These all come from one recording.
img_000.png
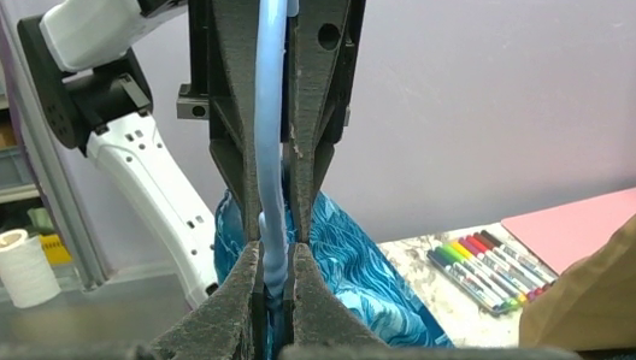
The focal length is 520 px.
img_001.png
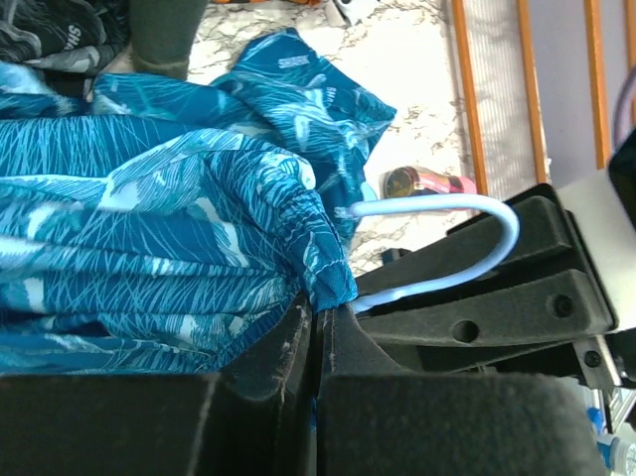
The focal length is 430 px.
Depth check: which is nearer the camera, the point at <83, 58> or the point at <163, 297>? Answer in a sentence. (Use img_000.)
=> That would be the point at <83, 58>.
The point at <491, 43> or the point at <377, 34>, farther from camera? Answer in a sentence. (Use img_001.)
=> The more distant is the point at <491, 43>.
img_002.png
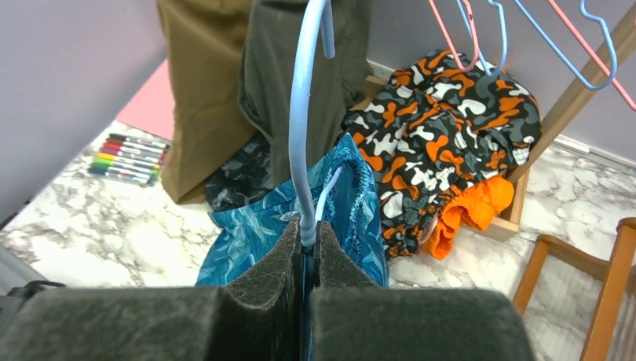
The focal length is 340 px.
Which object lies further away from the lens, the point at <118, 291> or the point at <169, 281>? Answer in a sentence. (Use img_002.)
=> The point at <169, 281> sits farther back.
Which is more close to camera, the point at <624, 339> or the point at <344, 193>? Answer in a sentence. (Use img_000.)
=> The nearer one is the point at <624, 339>.
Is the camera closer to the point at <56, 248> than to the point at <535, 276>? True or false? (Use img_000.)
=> False
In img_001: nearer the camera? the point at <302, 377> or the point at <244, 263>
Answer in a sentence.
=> The point at <302, 377> is in front.
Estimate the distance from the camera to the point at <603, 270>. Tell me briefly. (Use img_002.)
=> 52.6 cm from the camera.
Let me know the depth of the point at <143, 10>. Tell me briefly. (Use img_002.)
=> About 76.9 cm.
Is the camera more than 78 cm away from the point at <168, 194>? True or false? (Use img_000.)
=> False
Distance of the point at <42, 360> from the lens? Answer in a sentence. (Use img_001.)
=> The camera is 15.8 cm from the point at <42, 360>.
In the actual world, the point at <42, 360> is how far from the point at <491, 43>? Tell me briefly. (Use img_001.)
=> Looks like 64.5 cm.
